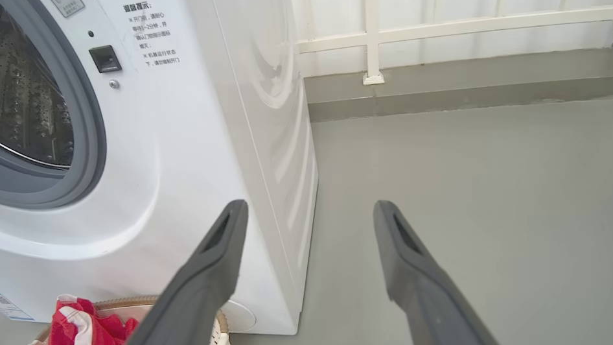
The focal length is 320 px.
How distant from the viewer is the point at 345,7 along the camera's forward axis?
3.275ft

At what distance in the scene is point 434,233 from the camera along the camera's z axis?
0.632 metres

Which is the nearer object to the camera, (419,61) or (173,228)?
(173,228)

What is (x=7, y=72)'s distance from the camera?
0.508 metres

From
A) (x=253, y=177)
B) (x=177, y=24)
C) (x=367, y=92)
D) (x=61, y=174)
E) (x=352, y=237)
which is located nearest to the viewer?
(x=177, y=24)

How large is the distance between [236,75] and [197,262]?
255 millimetres

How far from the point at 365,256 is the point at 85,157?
48.4 cm

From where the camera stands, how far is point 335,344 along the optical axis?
0.499 m

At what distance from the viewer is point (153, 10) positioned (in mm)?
221

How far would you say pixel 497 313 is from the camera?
0.493m

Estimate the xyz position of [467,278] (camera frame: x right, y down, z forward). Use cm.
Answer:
(27.3, 17.9, 54.9)

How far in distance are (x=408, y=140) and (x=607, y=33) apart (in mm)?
814

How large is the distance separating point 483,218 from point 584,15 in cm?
79.7

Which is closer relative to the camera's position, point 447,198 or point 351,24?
point 447,198

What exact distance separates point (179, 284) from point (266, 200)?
1.022ft

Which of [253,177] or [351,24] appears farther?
[351,24]

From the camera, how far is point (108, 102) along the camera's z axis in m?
0.292

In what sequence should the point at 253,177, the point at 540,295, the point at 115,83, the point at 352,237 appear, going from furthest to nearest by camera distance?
the point at 352,237 → the point at 540,295 → the point at 253,177 → the point at 115,83

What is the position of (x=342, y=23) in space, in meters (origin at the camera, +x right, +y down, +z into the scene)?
(0.120, -0.497, 1.027)

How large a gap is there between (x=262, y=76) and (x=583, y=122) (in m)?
0.891

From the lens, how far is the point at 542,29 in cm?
103.1

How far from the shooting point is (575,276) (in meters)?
0.514

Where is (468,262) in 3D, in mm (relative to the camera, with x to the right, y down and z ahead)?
(287, 158, 572)
